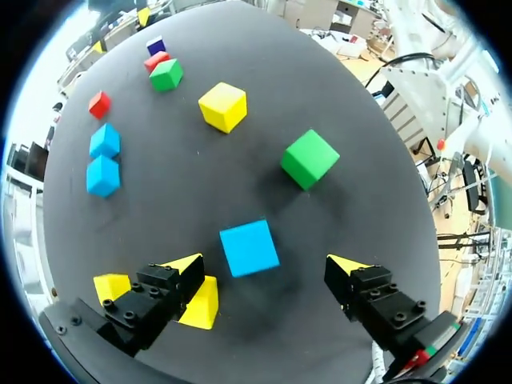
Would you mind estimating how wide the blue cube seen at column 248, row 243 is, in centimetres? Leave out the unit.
2.9
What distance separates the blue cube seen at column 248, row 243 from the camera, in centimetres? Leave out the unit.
9.9
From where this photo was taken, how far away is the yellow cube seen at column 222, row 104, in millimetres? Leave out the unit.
117
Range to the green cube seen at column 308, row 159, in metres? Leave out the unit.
0.111
